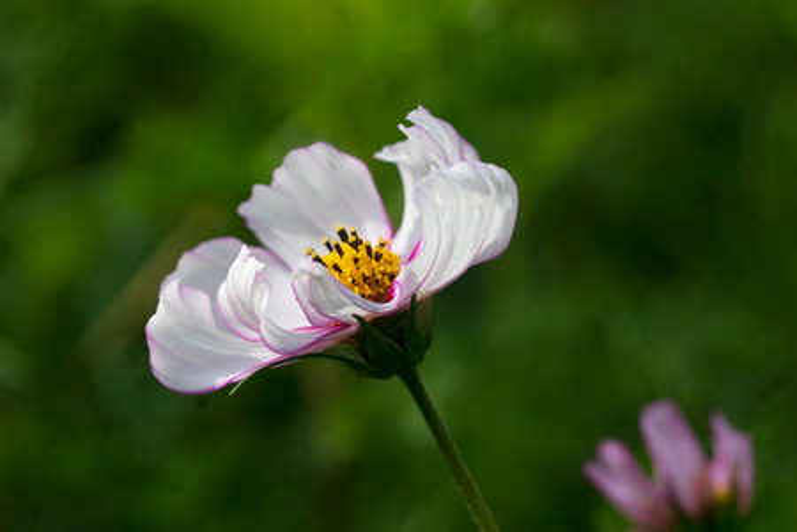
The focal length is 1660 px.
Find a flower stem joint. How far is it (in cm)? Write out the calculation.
Location: (395, 339)
Opposite edges: (360, 373), (431, 311)
Size in pixels = √((431 - 360)² + (373 - 311)²) = 94 px
Actual size ≈ 1.4 cm
Depth = focal length · actual size / size in pixels = 1660 · 1.4 / 94 = 24.7 cm
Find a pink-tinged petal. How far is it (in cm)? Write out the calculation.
Location: (314, 203)
Opposite edges: (247, 219), (376, 188)
Size in pixels = √((376 - 247)² + (219 - 188)²) = 133 px
Actual size ≈ 2.4 cm
Depth = focal length · actual size / size in pixels = 1660 · 2.4 / 133 = 30.0 cm
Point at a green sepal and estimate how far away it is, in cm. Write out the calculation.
Location: (418, 330)
Opposite edges: (417, 297), (417, 364)
Size in pixels = 364 - 297 = 67 px
Actual size ≈ 1.0 cm
Depth = focal length · actual size / size in pixels = 1660 · 1.0 / 67 = 24.8 cm
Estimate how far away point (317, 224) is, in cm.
30.1
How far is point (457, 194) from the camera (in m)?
0.242
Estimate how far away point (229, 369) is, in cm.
25.0
